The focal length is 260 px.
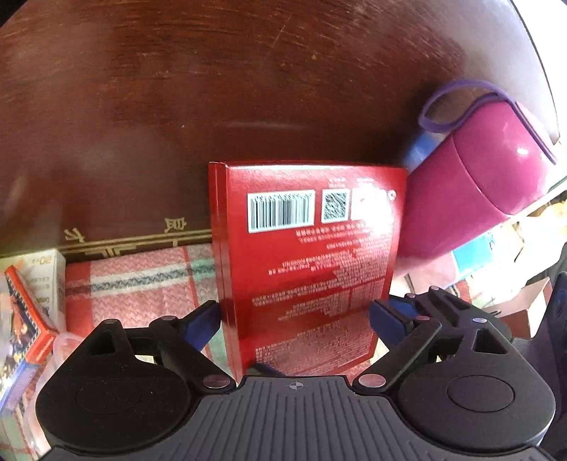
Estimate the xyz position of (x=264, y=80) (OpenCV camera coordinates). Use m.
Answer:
(-0.011, -0.060, 0.086)

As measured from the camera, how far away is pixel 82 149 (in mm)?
80

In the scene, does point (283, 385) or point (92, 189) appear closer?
point (283, 385)

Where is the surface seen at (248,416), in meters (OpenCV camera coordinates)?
(-0.010, 0.039, 0.048)

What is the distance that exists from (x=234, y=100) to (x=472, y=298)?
0.348 metres

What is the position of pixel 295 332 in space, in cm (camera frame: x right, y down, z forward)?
(0.1, 4.5, 12.3)

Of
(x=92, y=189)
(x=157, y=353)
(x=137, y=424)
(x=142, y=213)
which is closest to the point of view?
(x=137, y=424)

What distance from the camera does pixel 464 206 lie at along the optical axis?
4.62 inches

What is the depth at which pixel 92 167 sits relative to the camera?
0.090 meters

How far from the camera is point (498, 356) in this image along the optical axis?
5.8cm

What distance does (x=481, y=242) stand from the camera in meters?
0.220

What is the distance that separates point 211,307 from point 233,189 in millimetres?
66

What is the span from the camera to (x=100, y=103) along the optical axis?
6.7 centimetres

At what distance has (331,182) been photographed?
9.9 cm

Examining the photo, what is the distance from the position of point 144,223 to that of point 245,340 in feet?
0.310

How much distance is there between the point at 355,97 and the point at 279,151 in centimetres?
4.6

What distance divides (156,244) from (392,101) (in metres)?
0.171

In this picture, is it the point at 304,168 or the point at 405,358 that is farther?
the point at 304,168

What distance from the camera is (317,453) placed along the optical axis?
3.8cm

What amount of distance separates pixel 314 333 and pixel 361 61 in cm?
12.9

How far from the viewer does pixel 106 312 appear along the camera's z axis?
138 millimetres

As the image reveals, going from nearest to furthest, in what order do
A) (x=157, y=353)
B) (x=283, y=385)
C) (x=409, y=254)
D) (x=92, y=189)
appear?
(x=283, y=385) < (x=157, y=353) < (x=92, y=189) < (x=409, y=254)

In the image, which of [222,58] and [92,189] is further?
[92,189]
